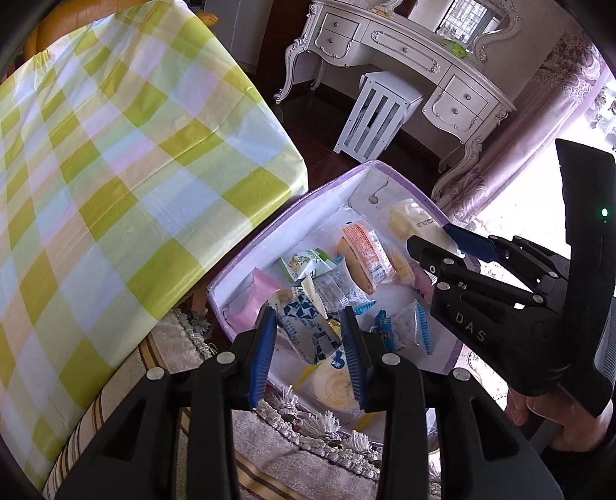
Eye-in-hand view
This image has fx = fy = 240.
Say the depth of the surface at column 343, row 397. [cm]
22
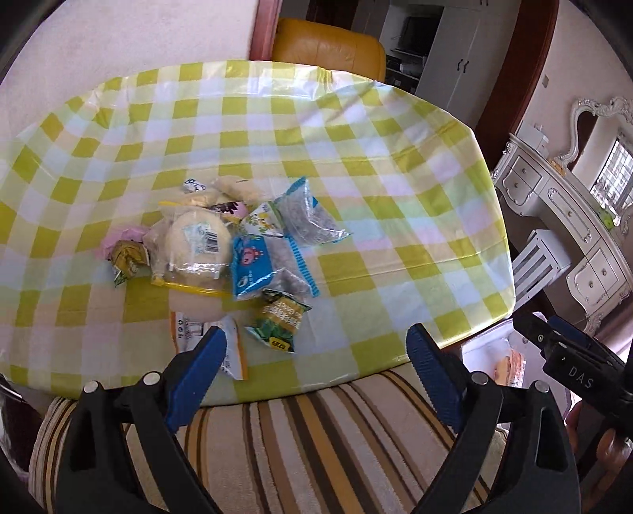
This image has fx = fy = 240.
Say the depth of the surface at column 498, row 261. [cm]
33
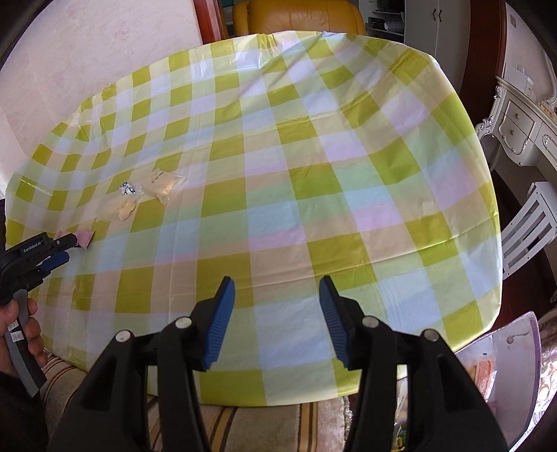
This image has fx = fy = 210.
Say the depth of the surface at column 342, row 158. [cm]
27
